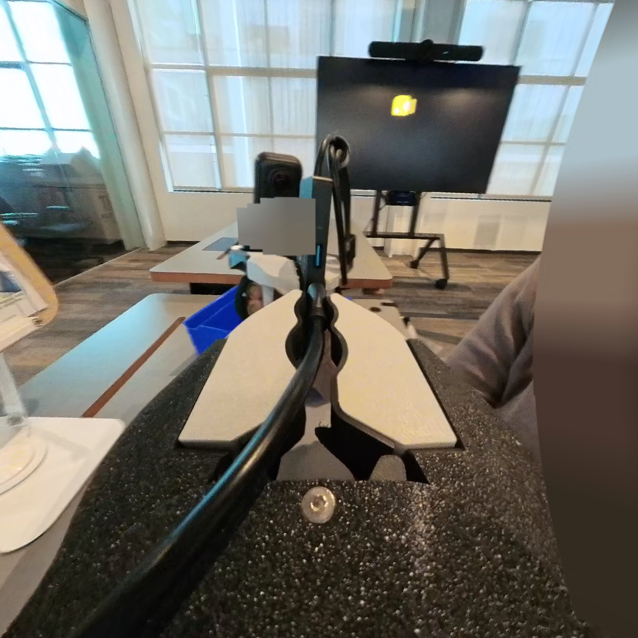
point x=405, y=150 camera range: 247 centimeters
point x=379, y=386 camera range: 8 centimeters
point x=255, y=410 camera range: 7 centimeters
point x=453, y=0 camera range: 283 centimeters
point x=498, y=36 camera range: 310 centimeters
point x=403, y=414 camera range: 7 centimeters
